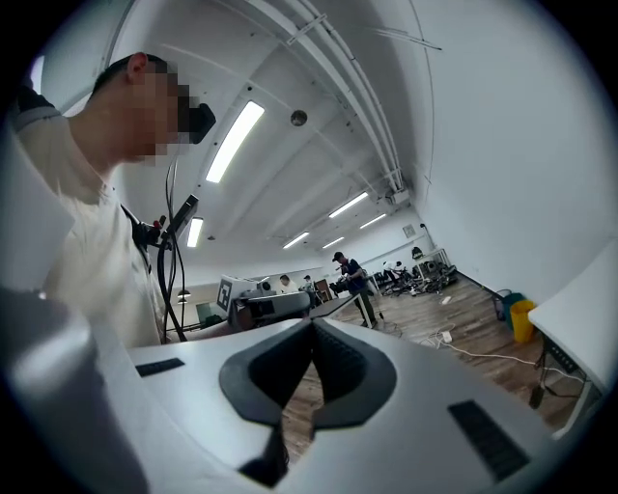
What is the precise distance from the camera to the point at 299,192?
3858 mm

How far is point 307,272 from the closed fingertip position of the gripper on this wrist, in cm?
563.9

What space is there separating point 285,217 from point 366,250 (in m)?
3.424

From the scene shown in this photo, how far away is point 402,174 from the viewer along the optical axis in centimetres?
379.6

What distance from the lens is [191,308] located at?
3406 millimetres

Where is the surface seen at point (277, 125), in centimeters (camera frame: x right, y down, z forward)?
(-60.8, -213.9, 208.4)

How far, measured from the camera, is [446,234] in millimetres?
2922

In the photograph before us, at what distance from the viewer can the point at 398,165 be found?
251.6 cm

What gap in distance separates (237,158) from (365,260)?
5316 mm

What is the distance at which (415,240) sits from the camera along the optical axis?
4.991 meters

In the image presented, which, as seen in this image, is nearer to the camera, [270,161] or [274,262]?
[270,161]

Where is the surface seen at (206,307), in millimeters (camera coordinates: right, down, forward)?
(-3177, 1795, 3618)

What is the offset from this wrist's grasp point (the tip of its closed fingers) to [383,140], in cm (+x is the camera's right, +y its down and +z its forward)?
(112.8, -173.6, 173.9)

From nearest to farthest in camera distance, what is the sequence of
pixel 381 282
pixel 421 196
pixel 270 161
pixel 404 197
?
pixel 270 161 → pixel 421 196 → pixel 404 197 → pixel 381 282

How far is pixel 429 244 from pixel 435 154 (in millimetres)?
4524

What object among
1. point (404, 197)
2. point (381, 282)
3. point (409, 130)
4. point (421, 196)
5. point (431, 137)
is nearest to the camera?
point (431, 137)

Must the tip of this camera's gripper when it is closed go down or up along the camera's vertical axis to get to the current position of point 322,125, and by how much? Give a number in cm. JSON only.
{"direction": "up", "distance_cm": 237.6}

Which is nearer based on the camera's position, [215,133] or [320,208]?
[215,133]

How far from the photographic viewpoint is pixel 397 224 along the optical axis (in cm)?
527.1

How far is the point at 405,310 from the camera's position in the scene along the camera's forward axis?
282.6 centimetres

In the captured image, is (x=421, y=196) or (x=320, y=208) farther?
(x=320, y=208)

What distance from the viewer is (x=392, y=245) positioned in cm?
529.0

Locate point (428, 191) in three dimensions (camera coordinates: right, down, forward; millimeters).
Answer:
(2632, -1274, 2675)

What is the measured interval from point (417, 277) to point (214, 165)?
20.582 ft

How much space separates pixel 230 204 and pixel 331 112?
10.189 ft

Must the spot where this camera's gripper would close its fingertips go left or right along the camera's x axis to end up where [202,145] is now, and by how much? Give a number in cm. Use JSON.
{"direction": "left", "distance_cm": 186.3}

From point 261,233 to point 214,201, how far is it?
7.066 ft
